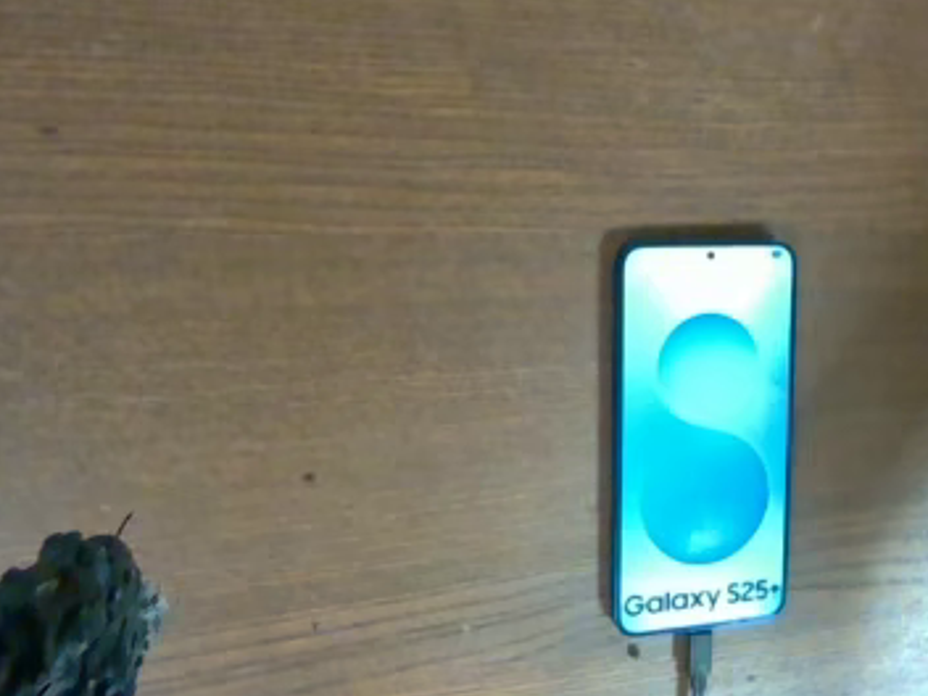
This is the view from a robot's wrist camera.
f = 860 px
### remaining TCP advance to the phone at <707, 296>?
9.1 in

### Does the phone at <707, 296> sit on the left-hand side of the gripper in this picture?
No

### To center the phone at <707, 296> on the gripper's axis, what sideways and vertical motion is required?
Right by 2.2 in, down by 3.1 in

